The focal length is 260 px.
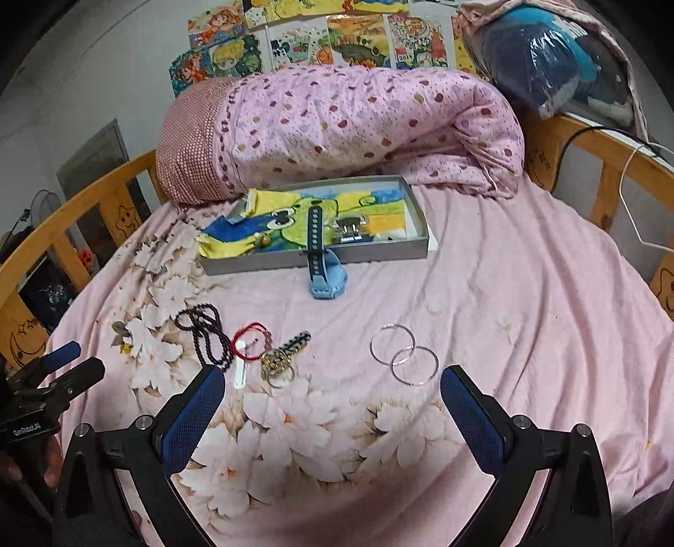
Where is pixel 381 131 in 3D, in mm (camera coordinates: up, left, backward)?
(304, -93, -413)

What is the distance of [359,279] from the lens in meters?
0.325

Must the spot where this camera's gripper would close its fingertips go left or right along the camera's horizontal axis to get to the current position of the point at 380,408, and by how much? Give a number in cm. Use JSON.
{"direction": "right", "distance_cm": 3.9}

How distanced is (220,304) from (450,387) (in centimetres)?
30.4

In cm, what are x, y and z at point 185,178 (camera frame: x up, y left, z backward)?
(29.4, 37.8, -54.0)

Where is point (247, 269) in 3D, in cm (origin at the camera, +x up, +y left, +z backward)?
(3.6, 12.6, -36.9)

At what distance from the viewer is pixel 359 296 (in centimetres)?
30.2

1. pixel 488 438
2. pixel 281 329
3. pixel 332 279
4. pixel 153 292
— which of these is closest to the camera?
pixel 488 438

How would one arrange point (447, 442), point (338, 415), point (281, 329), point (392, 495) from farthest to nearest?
point (281, 329)
point (338, 415)
point (447, 442)
point (392, 495)

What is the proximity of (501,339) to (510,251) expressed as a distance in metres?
0.155

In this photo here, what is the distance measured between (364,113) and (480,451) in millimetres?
511

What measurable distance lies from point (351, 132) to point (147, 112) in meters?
1.326

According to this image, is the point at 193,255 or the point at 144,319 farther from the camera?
the point at 193,255

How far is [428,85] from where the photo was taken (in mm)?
342

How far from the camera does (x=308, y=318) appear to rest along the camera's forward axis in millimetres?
291

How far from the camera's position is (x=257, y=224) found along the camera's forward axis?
19.03 inches

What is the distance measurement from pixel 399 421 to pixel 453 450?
0.172 ft

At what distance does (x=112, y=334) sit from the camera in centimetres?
29.7

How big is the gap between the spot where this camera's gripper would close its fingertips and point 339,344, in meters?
0.130

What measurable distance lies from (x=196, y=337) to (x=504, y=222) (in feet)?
1.594

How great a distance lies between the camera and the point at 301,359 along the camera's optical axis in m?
0.253

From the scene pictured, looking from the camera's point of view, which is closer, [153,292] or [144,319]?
[144,319]

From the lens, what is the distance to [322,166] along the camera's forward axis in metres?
0.490

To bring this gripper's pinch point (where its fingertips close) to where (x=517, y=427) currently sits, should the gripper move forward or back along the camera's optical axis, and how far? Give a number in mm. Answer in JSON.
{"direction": "back", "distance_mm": 71}

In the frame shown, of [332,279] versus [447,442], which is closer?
[447,442]

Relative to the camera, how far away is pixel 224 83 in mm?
521

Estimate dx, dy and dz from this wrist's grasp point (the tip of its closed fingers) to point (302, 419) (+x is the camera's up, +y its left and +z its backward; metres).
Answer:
(-0.072, 0.027, -0.074)
